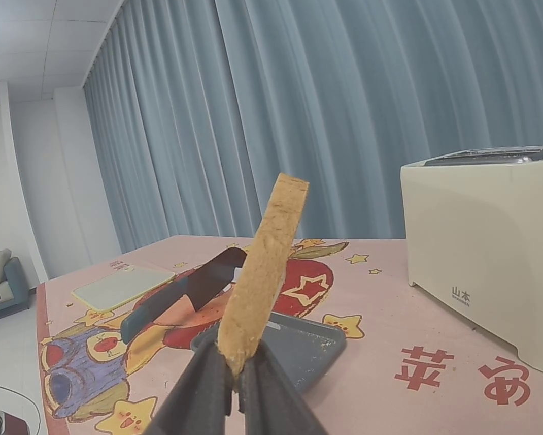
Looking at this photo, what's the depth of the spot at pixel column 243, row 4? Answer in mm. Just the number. 1126
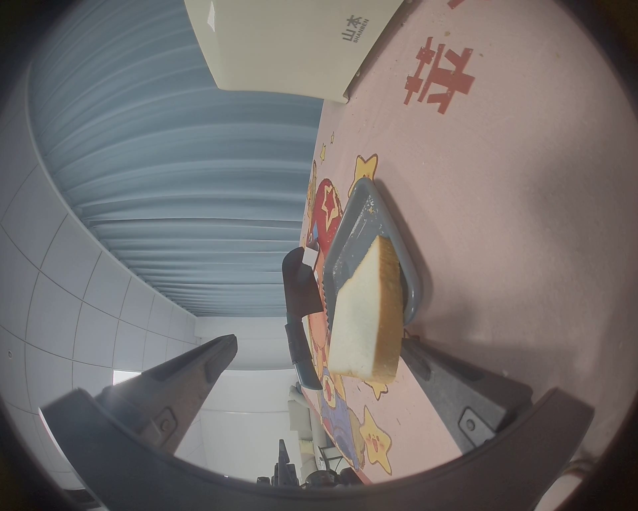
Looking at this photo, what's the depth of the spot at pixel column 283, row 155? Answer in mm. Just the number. 845
